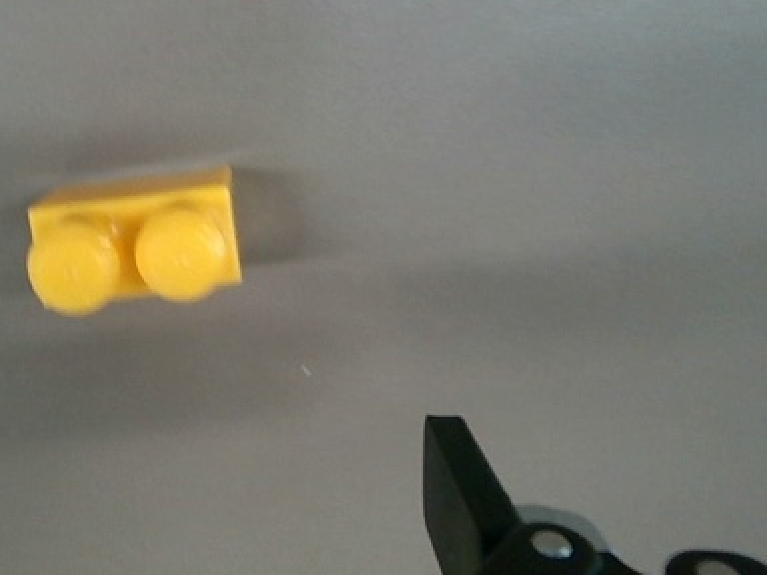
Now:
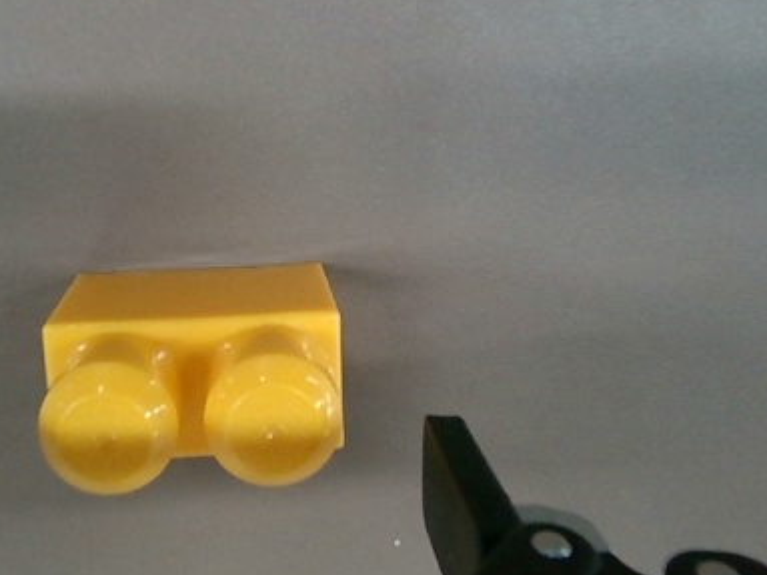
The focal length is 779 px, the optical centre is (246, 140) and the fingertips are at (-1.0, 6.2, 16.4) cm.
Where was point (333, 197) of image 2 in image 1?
[233, 117]
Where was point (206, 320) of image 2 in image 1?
[138, 198]
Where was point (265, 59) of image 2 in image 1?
[175, 21]
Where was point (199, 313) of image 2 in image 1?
[133, 195]
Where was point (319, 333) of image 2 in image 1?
[215, 202]
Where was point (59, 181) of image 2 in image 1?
[37, 119]
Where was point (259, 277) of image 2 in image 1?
[182, 177]
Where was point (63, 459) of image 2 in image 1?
[44, 290]
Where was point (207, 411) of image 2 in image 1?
[137, 251]
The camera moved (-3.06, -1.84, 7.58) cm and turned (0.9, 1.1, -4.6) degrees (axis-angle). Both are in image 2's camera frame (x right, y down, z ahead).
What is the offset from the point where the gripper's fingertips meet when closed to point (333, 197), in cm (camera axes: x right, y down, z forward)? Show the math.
Same point in image 1: (233, 117)
Lens distortion: small
With the camera's turn undone = (233, 117) rotated by (-0.9, -1.1, 4.6) degrees = (219, 128)
Disparity in x = 219 - 333 = -114 px
Pixels from centre = 219 - 246 = -27 px
Depth = (focal length * move right - pixels from centre * move ahead) / disparity = (779 * (-3.06) - (-27) * 7.58) / (-114) = (-2383.74 - (-204.66)) / (-114) = -2179.08 / (-114) = 19.1 cm
Right of the camera = (x - centre x) * depth / focal length = (333 - 246) * 19.1 / 779 = 2.1 cm
Down from the camera = (y - centre y) * depth / focal length = (197 - 140) * 19.1 / 779 = 1.4 cm
Offset = (right, down, depth) - fingertips = (2.1, 1.4, 19.1) - (-1.0, 6.2, 16.4) = (3.1, -4.8, 2.7) cm
Between the fingers? no
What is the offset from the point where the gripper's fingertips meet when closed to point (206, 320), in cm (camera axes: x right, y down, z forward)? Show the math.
Same point in image 1: (138, 198)
Lens distortion: small
With the camera's turn undone = (138, 198) rotated by (-0.9, -1.1, 4.6) degrees = (118, 201)
Disparity in y = 201 - 320 = -119 px
Pixels from centre = 201 - 140 = 61 px
Depth = (focal length * move down - pixels from centre * move ahead) / disparity = (779 * (-1.84) - 61 * 7.58) / (-119) = (-1433.36 - 462.38) / (-119) = -1895.74 / (-119) = 15.9 cm
Right of the camera = (x - centre x) * depth / focal length = (206 - 246) * 15.9 / 779 = -0.8 cm
Down from the camera = (y - centre y) * depth / focal length = (320 - 140) * 15.9 / 779 = 3.7 cm
Offset = (right, down, depth) - fingertips = (-0.8, 3.7, 15.9) - (-1.0, 6.2, 16.4) = (0.2, -2.5, -0.5) cm
Between the fingers? no
